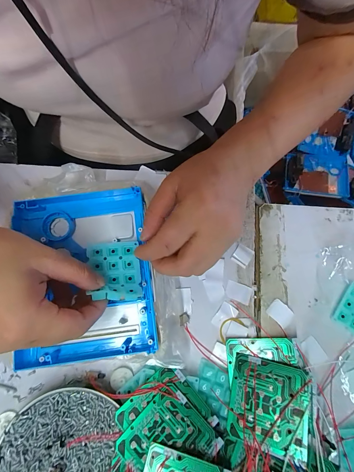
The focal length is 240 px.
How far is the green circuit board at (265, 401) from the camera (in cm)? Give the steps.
Opposite edges: (273, 361), (273, 454)
Physical size ≈ 8.9 cm
Size in the image = 454 - 361 = 93 px
Depth = focal length * physical size / size in the image = 240 * 8.9 / 93 = 23.0 cm
